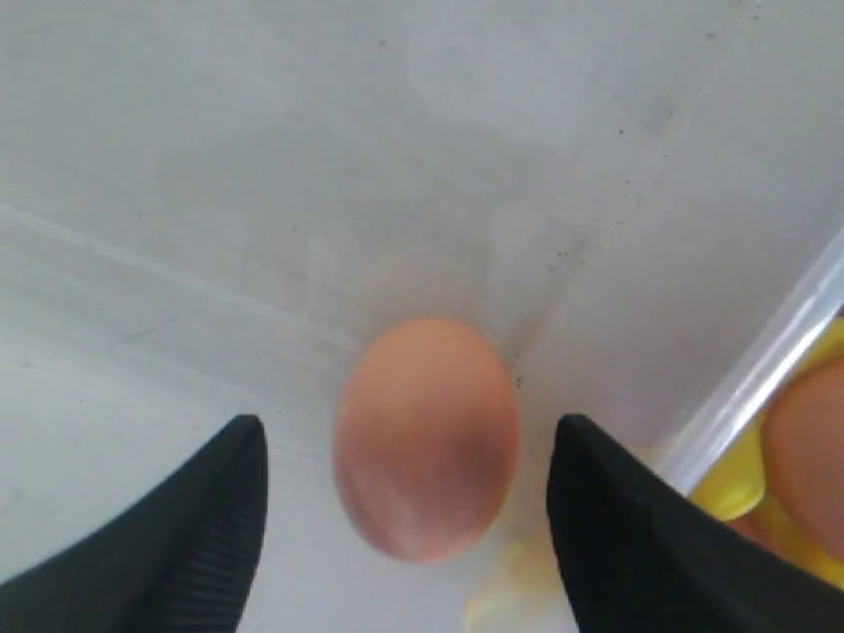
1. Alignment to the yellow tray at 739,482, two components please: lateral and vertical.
Right by 6.4 cm / down by 0.9 cm.
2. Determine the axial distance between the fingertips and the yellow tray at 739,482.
0.6 cm.
